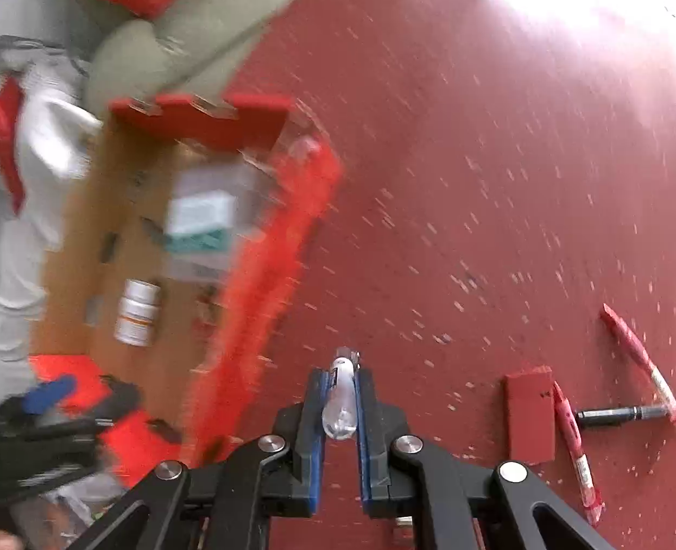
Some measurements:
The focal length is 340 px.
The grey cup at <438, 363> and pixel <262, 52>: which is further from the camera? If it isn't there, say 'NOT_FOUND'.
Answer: NOT_FOUND
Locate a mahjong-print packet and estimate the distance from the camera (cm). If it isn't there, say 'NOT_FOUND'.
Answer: NOT_FOUND
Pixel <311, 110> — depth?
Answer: 27.3 cm
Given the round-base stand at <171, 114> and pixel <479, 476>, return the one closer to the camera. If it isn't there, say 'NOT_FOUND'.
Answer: NOT_FOUND
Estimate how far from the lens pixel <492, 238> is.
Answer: 21.2 cm
